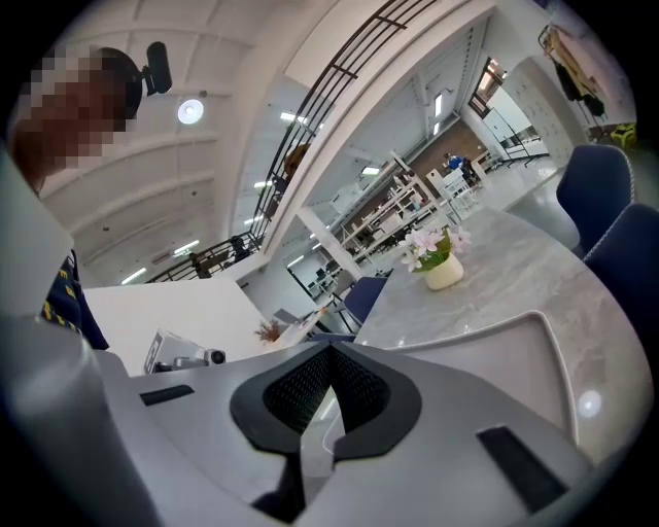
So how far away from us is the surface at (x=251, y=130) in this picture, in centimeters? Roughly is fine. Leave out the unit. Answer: 284
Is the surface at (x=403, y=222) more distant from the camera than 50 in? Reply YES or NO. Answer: YES
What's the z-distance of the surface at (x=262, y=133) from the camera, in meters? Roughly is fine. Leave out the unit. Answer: 3.58
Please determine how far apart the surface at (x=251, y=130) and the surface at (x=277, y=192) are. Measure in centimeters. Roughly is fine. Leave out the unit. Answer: 176
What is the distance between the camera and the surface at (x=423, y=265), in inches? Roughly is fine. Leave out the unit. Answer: 17
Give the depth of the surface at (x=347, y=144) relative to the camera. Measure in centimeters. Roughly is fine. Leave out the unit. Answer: 219
